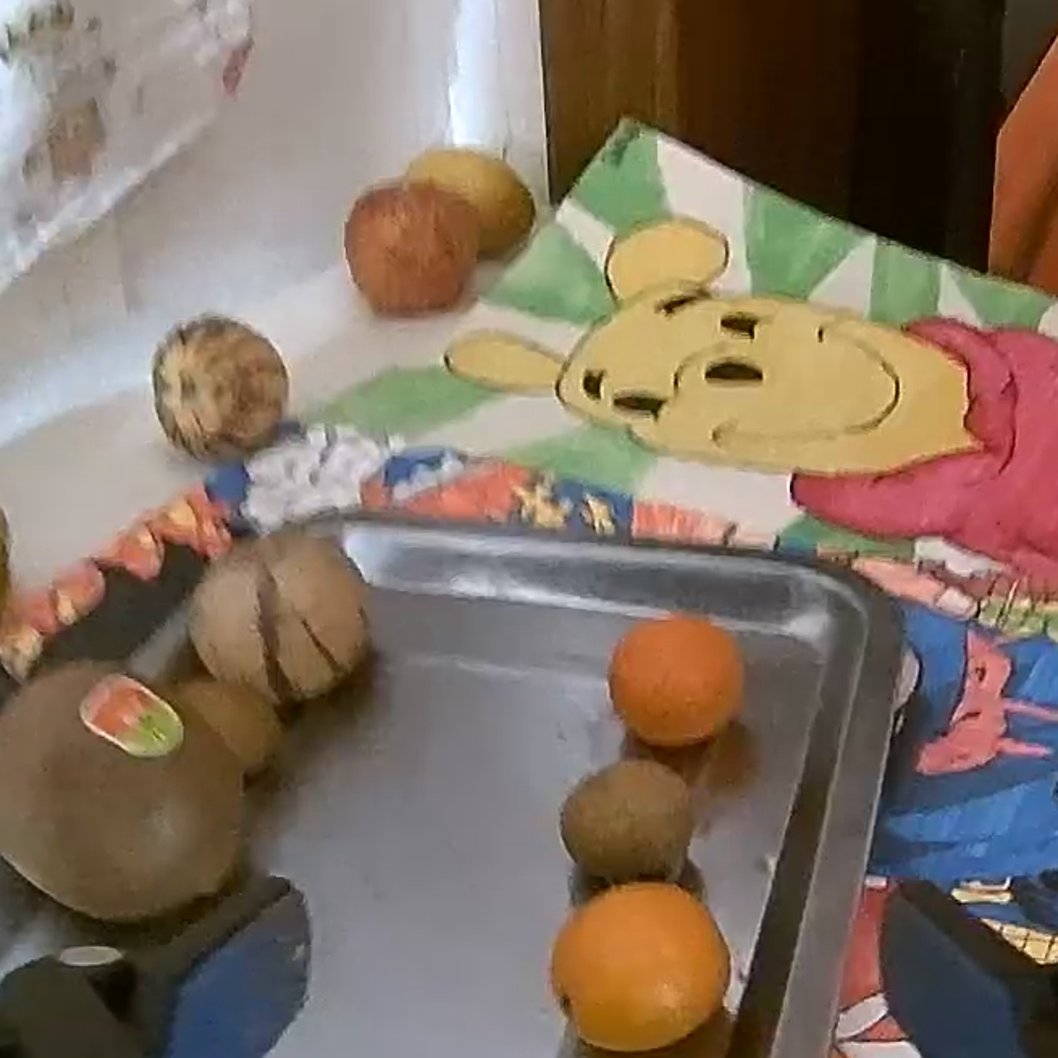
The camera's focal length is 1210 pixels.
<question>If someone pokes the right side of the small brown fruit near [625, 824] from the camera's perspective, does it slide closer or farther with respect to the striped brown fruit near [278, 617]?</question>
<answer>closer</answer>
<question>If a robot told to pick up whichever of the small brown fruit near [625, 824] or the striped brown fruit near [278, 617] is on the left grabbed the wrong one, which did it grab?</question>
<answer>the small brown fruit</answer>
